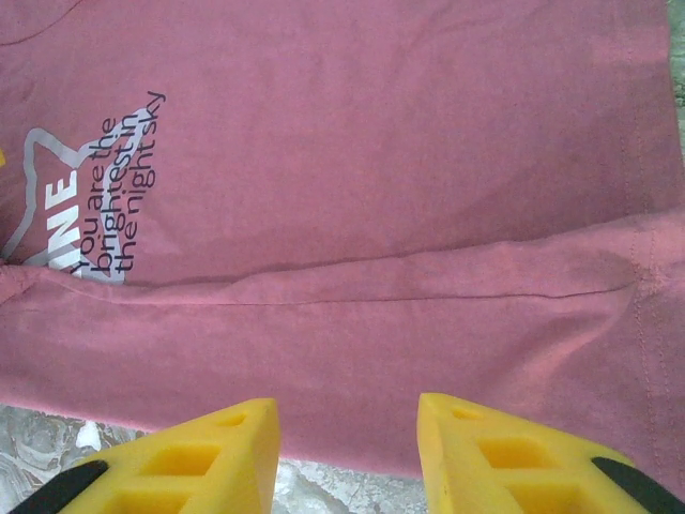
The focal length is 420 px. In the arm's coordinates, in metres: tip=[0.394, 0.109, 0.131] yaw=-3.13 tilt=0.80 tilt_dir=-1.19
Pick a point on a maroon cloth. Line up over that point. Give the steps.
Maroon cloth: at (291, 184)
Going straight down, the gripper lands at: (433, 396)
Offset right in the picture ≈ -0.073 m
Offset up in the picture ≈ 0.119 m
Picture right, in the arm's axes = (cos(yaw), sin(yaw)) = (cos(-3.13), sin(-3.13)) = (-1.000, -0.012)
Picture up, in the arm's axes = (-sin(yaw), cos(yaw)) = (0.012, -1.000)
Move = offset right × picture right + offset up × picture up = -0.073 × (-1.000, -0.012) + 0.119 × (0.012, -1.000) = (0.074, -0.118) m
New position = tip + move = (0.394, 0.109) + (0.074, -0.118) = (0.468, -0.009) m
Distance to move = √(0.074² + (-0.118)²) = 0.139 m
Already lined up (within 0.02 m)? 0.139 ≥ 0.02, so no
